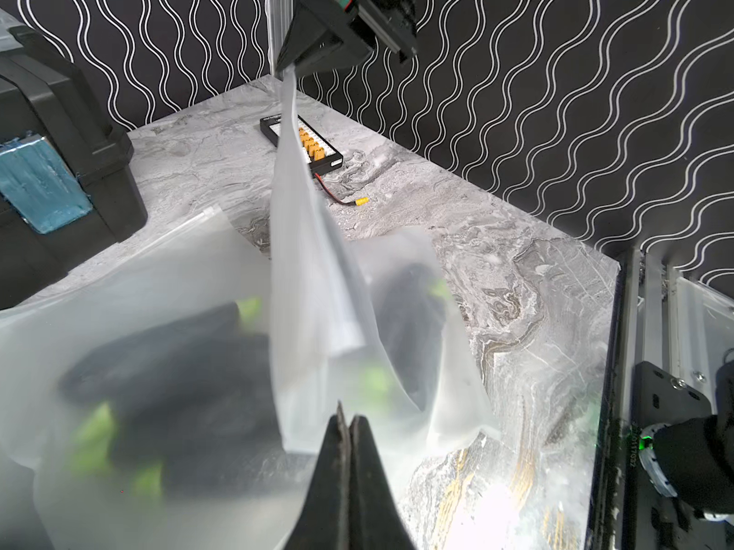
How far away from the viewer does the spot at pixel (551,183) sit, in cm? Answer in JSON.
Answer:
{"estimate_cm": 49.8}
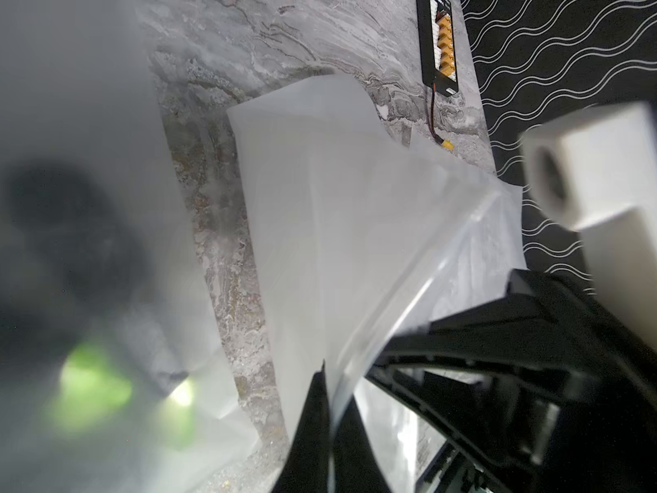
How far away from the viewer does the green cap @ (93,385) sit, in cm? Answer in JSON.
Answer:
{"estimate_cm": 15.0}
